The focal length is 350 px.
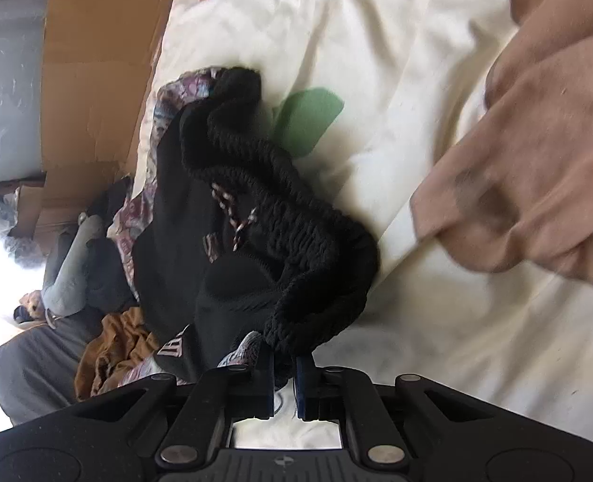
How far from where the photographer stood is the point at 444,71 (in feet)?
0.46

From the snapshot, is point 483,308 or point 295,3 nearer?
point 483,308

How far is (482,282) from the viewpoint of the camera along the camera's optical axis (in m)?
0.14

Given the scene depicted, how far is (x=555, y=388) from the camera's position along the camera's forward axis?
4.56 inches

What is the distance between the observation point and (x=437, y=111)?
147 mm

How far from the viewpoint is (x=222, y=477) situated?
4.8 cm

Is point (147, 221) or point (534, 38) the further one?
point (147, 221)

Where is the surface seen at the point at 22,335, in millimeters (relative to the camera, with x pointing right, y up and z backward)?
(-750, -241, -728)

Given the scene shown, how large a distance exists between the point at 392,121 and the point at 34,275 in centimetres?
105.9

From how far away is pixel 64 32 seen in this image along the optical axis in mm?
424

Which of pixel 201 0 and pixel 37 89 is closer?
pixel 201 0

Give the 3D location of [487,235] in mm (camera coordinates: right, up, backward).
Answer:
(82, 4, -137)

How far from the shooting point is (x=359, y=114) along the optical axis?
0.636 feet

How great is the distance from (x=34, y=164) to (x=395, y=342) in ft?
2.90

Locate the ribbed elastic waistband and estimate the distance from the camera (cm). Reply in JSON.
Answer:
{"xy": [312, 250], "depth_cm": 16.9}

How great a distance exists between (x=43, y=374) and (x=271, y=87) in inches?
34.46

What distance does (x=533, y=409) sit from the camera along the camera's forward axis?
124 mm

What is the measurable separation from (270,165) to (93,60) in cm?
56.2
